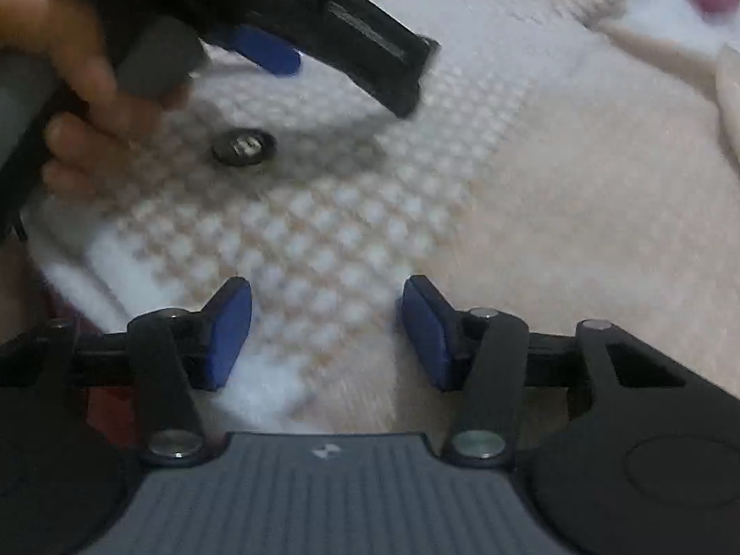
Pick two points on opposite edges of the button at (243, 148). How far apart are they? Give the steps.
Actual size ≈ 2.5 cm
Edge pixels: (210, 148), (275, 148)
Apparent size = 275 - 210 = 65 px
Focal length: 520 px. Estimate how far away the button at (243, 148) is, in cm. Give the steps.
Depth = focal length × actual size / apparent size = 520 × 2.5 / 65 = 20.0 cm
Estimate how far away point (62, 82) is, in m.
0.149
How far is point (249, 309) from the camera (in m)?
0.133
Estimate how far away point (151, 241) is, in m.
0.162
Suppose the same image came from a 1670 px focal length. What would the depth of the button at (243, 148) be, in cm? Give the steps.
Depth = focal length × actual size / apparent size = 1670 × 2.5 / 65 = 64.2 cm
